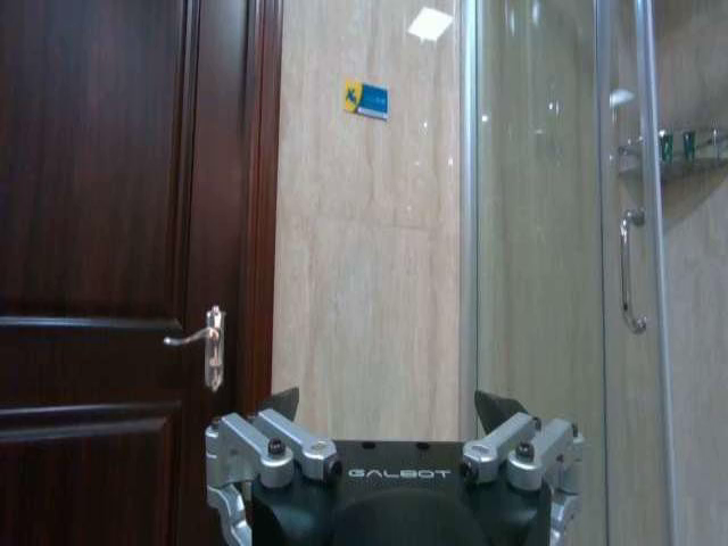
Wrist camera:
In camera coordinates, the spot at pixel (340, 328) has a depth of 91.0 cm.
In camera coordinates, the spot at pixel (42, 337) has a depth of 79.3 cm.
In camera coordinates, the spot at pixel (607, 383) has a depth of 65.9 cm.
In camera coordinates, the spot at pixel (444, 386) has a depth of 100.2 cm.
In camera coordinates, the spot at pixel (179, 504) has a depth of 85.9 cm.
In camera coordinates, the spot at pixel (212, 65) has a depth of 93.1 cm.
